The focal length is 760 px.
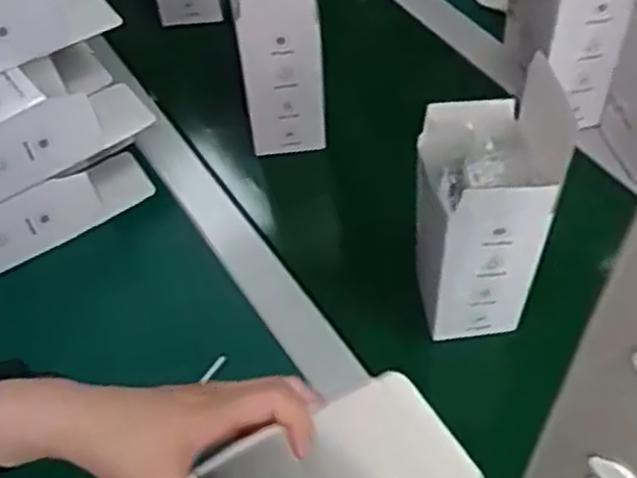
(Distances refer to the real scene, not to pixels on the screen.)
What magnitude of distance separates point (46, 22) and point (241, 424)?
42.7 centimetres

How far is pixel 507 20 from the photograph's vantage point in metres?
0.804

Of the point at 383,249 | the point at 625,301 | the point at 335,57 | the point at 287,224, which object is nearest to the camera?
the point at 625,301

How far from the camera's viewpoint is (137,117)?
689mm

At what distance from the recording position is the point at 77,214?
69.7 centimetres

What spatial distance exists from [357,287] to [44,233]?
331 millimetres

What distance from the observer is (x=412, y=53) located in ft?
3.315

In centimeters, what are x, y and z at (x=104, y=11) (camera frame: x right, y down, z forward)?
(-19.6, -20.8, 68.8)

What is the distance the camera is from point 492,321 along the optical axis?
0.609 m

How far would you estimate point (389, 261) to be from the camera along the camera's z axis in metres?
0.822

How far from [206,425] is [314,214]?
0.774m

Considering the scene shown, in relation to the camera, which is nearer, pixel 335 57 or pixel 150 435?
pixel 150 435

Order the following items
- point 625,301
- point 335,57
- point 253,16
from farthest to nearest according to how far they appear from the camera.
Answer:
point 335,57, point 253,16, point 625,301

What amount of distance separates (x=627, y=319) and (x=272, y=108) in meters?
0.542

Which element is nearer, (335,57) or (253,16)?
(253,16)

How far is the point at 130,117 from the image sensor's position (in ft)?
2.253

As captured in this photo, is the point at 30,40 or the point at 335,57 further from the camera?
the point at 335,57

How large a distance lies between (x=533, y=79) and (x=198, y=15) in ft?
1.596

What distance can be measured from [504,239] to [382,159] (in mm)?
581

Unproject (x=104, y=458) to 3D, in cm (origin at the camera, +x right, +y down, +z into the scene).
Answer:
(-10.4, 10.7, 38.1)

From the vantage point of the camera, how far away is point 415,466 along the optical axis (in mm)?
385

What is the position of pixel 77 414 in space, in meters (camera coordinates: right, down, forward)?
(-0.119, 0.087, 0.385)

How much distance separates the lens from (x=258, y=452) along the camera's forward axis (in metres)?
0.454
